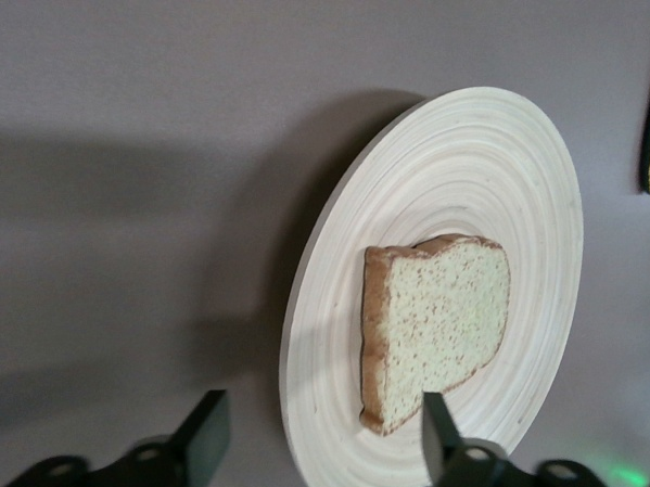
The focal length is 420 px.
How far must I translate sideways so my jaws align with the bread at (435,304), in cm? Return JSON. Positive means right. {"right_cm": 6.5}
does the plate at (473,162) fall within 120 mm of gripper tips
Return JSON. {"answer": false}
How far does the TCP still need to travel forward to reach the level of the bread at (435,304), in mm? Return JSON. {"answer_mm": 111}
